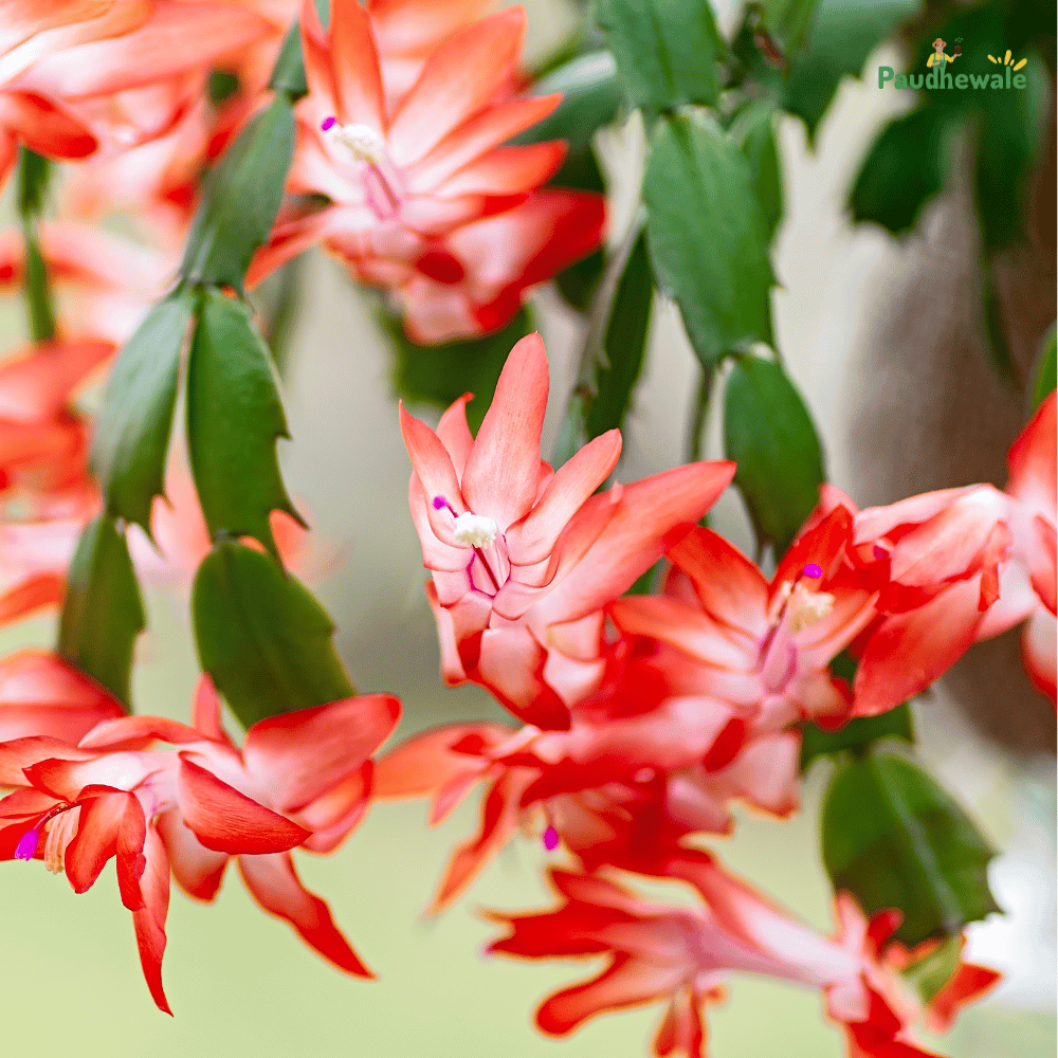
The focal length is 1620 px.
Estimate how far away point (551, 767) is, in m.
0.295
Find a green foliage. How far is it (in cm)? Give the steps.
Pixel: (234, 423)
Edges: (219, 292), (247, 535)
Apparent size = sqrt((247 - 219)**2 + (535 - 292)**2) = 245 px
Actual size ~ 4.6 cm
Distance from the camera = focal length * actual size / apparent size = 1620 * 4.6 / 245 = 30.4 cm
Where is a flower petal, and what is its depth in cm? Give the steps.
Pixel: (509, 439)
Edges: (492, 517), (534, 333)
Apparent size = sqrt((534 - 492)**2 + (517 - 333)**2) = 189 px
Actual size ~ 3.0 cm
Distance from the camera = focal length * actual size / apparent size = 1620 * 3.0 / 189 = 25.7 cm
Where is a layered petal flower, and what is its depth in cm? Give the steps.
Pixel: (531, 534)
Edges: (503, 703), (537, 338)
Apparent size = sqrt((537 - 503)**2 + (703 - 338)**2) = 367 px
Actual size ~ 5.9 cm
Distance from the camera = focal length * actual size / apparent size = 1620 * 5.9 / 367 = 26.0 cm
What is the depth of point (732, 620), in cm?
28.6
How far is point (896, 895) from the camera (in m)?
0.341
